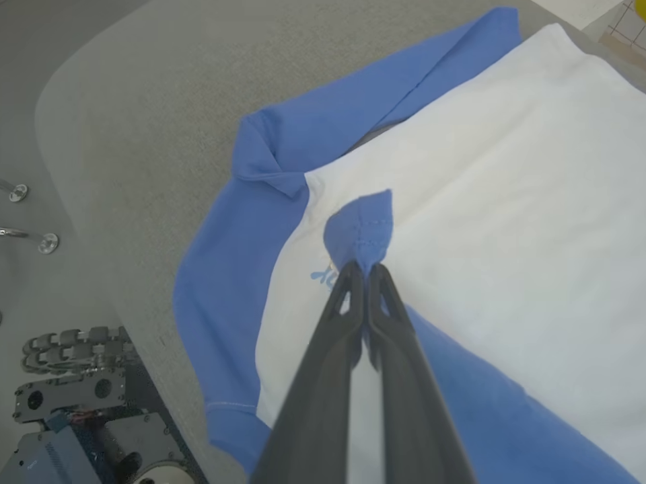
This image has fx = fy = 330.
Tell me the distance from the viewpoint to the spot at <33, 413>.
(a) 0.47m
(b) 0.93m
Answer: a
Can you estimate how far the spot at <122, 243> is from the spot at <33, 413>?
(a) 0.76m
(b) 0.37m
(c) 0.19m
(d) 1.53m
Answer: b
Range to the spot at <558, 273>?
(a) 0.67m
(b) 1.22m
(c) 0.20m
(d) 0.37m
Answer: c
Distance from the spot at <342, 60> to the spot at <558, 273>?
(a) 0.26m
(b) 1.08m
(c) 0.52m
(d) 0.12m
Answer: a
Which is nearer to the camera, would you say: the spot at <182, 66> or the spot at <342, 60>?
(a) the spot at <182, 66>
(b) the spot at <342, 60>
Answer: b
